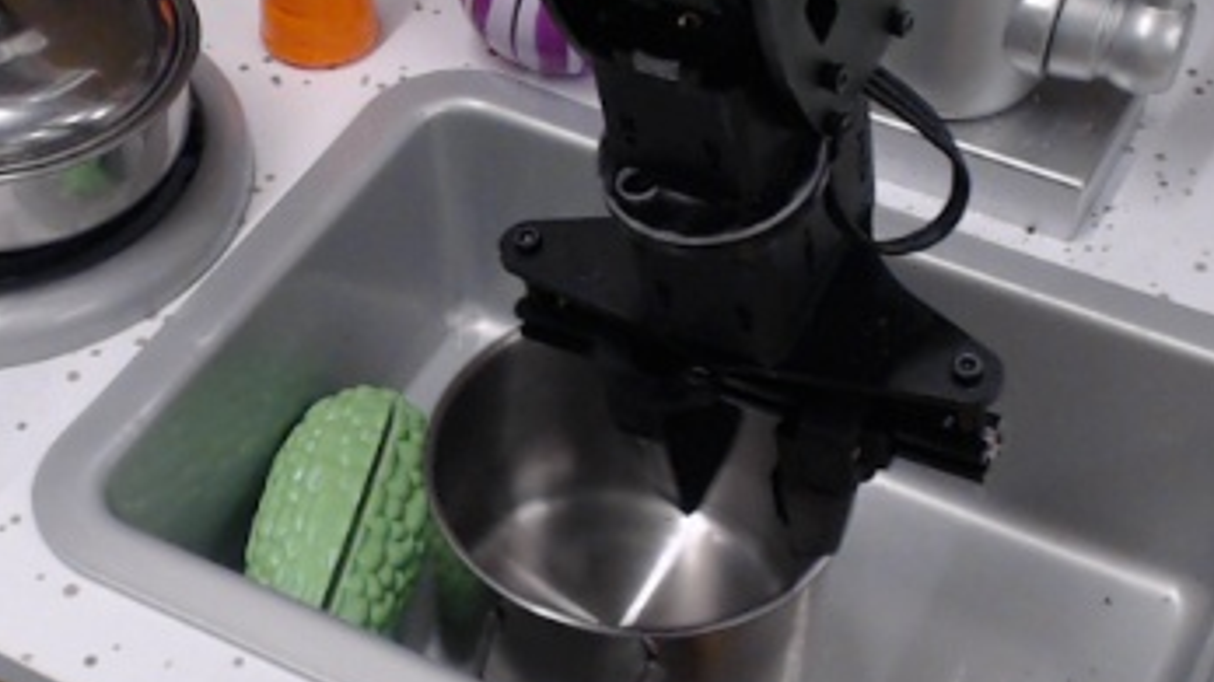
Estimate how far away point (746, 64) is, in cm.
33.5
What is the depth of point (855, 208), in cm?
41.0
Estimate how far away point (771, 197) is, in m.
0.361
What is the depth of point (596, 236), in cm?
42.1
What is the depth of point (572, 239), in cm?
42.1
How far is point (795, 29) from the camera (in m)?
0.323
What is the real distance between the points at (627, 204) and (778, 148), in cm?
2.8
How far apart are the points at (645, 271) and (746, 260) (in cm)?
2.5
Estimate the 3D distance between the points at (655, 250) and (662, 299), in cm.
1.5
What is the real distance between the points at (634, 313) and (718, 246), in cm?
5.0
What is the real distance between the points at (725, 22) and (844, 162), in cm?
6.3
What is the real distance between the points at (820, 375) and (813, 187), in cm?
4.6
